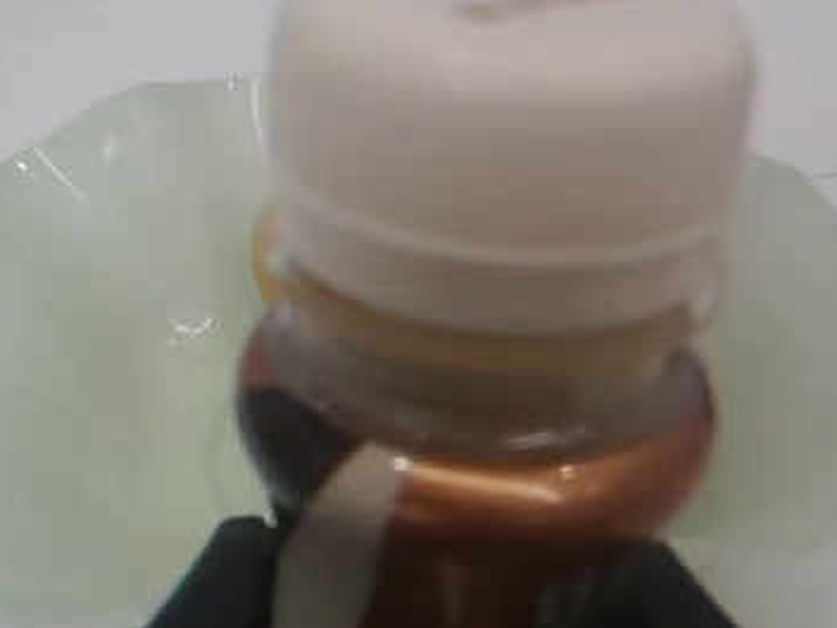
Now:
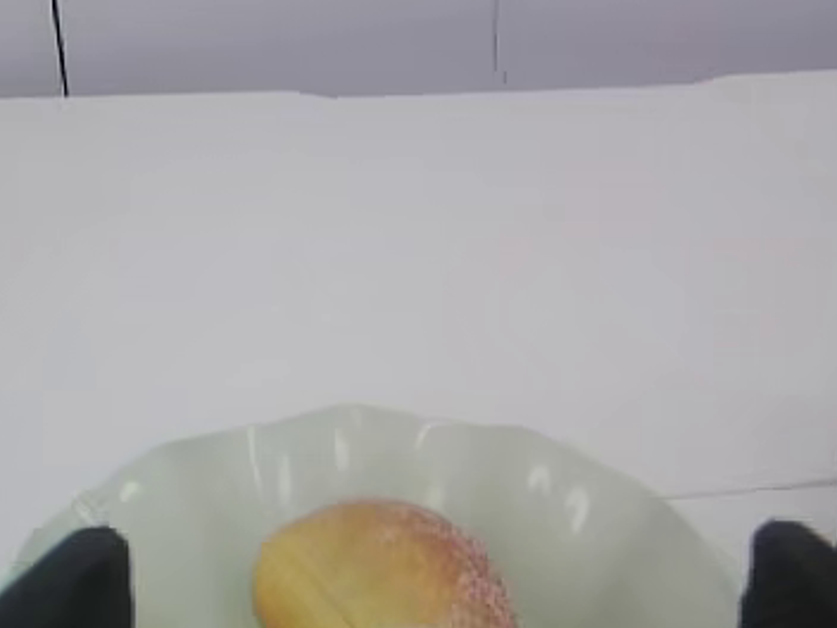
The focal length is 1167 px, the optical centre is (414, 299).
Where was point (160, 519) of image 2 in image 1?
[147, 180]
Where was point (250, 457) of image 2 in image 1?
[254, 116]
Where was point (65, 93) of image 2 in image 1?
out of view
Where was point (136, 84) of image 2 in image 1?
out of view
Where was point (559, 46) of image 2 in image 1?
out of view
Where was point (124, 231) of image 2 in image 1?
out of view
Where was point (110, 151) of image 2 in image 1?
out of view
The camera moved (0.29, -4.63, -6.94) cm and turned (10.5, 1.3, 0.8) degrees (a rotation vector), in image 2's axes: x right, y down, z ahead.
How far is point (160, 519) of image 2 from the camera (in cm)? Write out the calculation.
Match in image 1: (147, 180)
Lens distortion: small
Corrected for the turn = (147, 180) rotated by (-10.5, -1.3, -0.8) degrees = (119, 398)
Parallax in y = 398 - 519 = -121 px
Pixels from centre = 398 - 299 = 99 px
Depth = (focal length * move down - pixels from centre * move ahead) / parallax = (1167 * (-4.63) - 99 * (-6.94)) / (-121) = (-5403.21 - (-687.06)) / (-121) = -4716.15 / (-121) = 39.0 cm
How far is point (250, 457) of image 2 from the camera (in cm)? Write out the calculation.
Match in image 1: (254, 116)
Lens distortion: small
Corrected for the turn = (254, 116) rotated by (-10.5, -1.3, -0.8) degrees = (228, 334)
Parallax in y = 334 - 457 = -123 px
Pixels from centre = 334 - 299 = 35 px
Depth = (focal length * move down - pixels from centre * move ahead) / parallax = (1167 * (-4.63) - 35 * (-6.94)) / (-123) = (-5403.21 - (-242.9)) / (-123) = -5160.31 / (-123) = 42.0 cm
